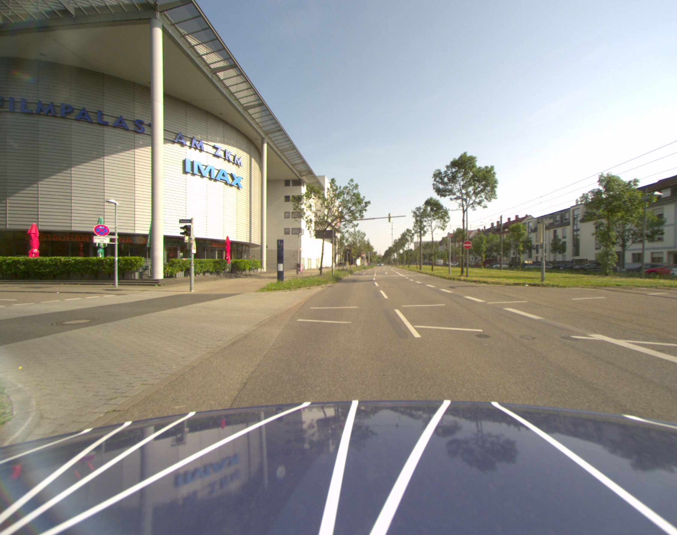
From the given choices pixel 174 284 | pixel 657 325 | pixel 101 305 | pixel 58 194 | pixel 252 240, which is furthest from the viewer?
pixel 252 240

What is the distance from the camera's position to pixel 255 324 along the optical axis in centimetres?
767

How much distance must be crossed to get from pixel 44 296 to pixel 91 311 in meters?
7.15

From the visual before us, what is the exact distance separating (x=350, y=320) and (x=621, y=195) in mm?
23778

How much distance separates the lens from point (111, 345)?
18.8ft

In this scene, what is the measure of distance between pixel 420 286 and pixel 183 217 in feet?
73.3

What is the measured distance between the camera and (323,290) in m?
16.4

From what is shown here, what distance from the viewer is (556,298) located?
12.6m

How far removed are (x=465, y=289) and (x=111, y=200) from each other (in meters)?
28.2

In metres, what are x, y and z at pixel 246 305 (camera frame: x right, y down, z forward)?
(-3.53, 1.47, 10.87)

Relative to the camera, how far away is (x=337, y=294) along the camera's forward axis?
1430 cm

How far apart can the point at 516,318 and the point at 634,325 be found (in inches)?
112

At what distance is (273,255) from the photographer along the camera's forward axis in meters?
49.8

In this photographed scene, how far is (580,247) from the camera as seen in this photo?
4913 centimetres

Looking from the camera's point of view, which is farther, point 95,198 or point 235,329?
point 95,198

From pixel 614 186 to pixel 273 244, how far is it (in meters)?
44.7

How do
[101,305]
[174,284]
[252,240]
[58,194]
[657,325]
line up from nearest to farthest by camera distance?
[657,325], [101,305], [174,284], [58,194], [252,240]

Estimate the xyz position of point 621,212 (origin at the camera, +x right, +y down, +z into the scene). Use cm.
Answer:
(2136, -412, 1903)

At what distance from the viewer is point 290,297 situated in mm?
13424

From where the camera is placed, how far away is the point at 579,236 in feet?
167

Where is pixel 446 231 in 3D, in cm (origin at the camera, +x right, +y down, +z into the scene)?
(1456, -486, 3531)

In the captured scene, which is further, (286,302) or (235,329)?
(286,302)
